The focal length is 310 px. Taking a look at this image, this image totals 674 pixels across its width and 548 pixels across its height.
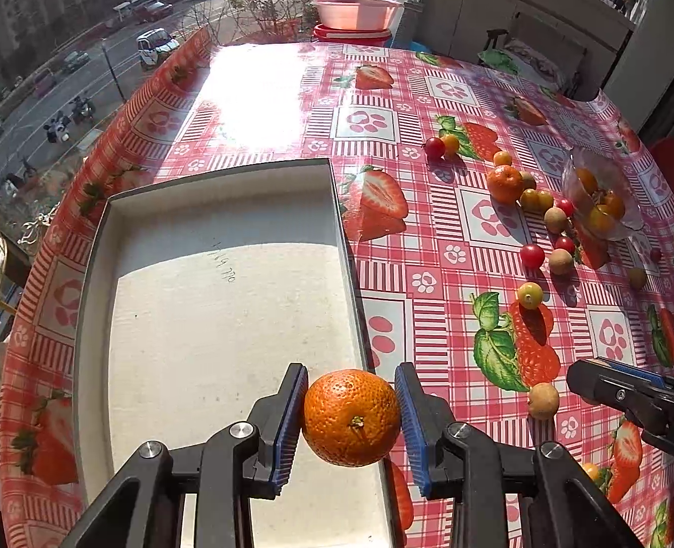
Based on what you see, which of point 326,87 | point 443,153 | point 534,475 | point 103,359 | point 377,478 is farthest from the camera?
point 326,87

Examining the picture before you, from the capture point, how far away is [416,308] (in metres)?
0.224

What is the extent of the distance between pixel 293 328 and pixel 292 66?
398 mm

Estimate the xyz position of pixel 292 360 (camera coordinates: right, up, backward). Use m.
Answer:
(-0.030, -0.058, -0.202)

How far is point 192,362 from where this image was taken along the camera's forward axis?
198mm

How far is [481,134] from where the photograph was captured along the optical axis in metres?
0.329

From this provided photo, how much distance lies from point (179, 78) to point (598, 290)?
1.941 feet

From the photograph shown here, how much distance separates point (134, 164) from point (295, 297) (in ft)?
0.814

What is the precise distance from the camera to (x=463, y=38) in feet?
4.108

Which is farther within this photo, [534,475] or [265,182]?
[265,182]

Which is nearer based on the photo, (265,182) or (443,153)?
(265,182)

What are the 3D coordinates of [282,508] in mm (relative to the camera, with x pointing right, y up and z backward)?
(-37, -150, -157)

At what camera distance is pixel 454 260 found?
244 mm

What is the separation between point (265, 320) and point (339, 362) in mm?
60

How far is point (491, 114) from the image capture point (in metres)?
0.358

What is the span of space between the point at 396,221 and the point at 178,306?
191mm

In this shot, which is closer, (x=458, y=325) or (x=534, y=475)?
(x=534, y=475)

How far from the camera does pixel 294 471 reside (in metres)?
0.169

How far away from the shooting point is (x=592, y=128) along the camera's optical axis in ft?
1.259

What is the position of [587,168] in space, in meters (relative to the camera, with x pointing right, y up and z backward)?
(0.306, 0.137, -0.277)

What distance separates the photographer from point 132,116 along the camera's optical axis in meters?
0.274

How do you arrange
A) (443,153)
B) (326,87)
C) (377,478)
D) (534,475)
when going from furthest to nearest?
1. (326,87)
2. (443,153)
3. (377,478)
4. (534,475)

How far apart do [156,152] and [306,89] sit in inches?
8.06
